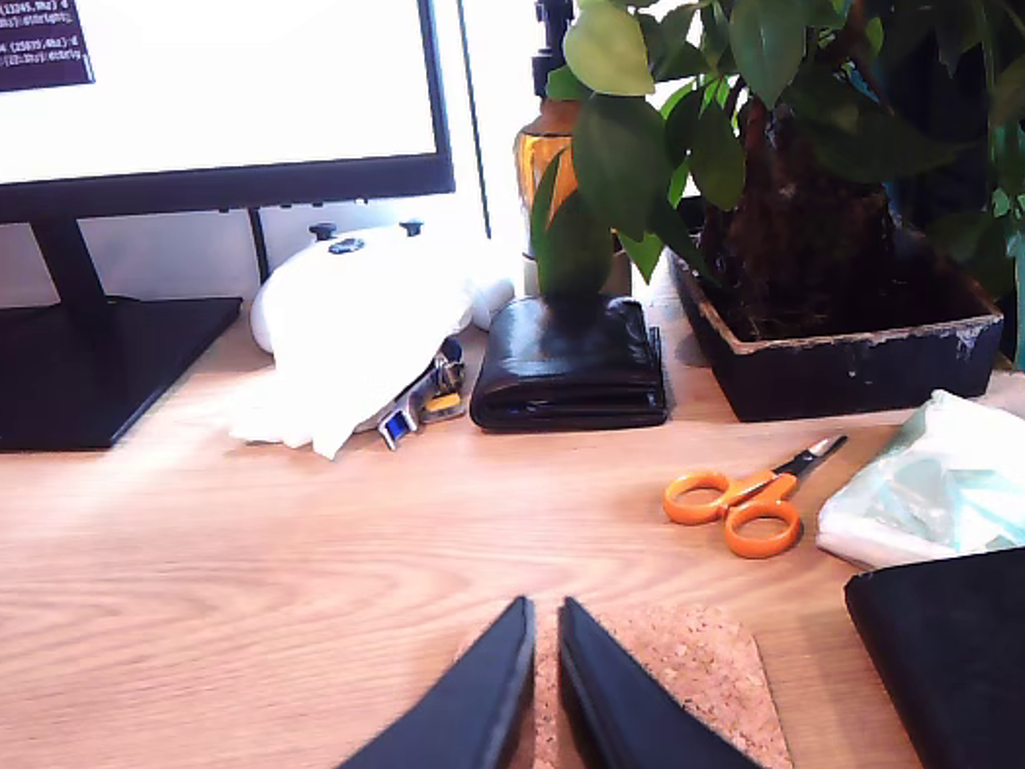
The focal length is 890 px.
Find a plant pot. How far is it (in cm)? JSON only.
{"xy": [832, 345], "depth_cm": 39.0}
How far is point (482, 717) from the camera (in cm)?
9.3
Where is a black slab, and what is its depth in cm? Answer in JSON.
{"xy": [1008, 668], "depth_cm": 24.3}
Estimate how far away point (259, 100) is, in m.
0.395
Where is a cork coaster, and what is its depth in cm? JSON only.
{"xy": [695, 678], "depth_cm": 27.6}
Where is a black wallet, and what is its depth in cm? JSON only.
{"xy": [574, 364], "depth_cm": 42.9}
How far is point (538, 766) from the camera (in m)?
0.254
